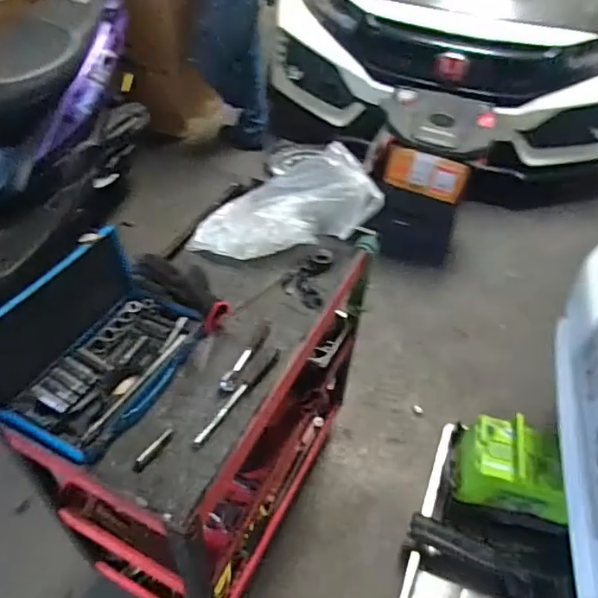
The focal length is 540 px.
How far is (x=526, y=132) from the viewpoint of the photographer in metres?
2.26

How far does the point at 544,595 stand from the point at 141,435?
3.443ft

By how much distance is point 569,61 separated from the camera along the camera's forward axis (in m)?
2.15

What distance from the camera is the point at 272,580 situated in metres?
1.29

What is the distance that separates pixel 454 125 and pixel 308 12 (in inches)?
40.11

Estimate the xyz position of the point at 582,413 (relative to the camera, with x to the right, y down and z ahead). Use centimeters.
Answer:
(53.8, 21.7, 102.8)

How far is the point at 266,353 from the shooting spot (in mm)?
913

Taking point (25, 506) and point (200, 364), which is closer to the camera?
point (200, 364)

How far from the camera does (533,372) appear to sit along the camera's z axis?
1.64 m

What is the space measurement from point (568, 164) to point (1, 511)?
2.48 metres

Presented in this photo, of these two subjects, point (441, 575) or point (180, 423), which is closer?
point (180, 423)

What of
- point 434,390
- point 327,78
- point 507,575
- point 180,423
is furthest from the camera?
point 327,78

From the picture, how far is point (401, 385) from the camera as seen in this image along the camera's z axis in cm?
169.3

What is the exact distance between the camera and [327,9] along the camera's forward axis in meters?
2.47

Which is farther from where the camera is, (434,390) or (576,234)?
(576,234)

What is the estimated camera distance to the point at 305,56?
8.288ft

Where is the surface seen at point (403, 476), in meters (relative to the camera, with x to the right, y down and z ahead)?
(0.296, 0.505, 1.541)

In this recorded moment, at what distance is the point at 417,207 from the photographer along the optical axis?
2104mm

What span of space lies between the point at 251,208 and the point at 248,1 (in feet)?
5.16

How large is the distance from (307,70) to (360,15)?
33.1 centimetres

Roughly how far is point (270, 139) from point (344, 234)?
5.651ft

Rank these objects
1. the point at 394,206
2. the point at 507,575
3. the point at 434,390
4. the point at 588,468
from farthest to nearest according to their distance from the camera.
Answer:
the point at 394,206
the point at 434,390
the point at 507,575
the point at 588,468

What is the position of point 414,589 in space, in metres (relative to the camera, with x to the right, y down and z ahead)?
(0.278, 0.701, 1.307)
